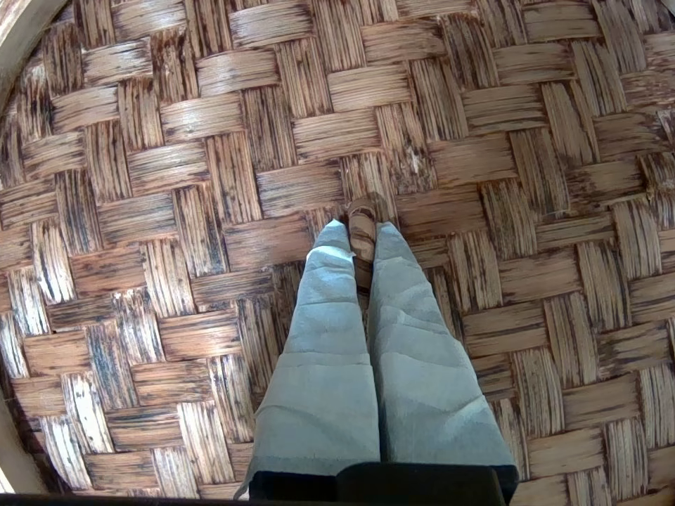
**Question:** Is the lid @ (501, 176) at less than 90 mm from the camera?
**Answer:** no

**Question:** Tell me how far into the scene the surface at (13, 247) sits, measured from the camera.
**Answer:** 6.1 in

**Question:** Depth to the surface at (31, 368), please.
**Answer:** 6.1 in

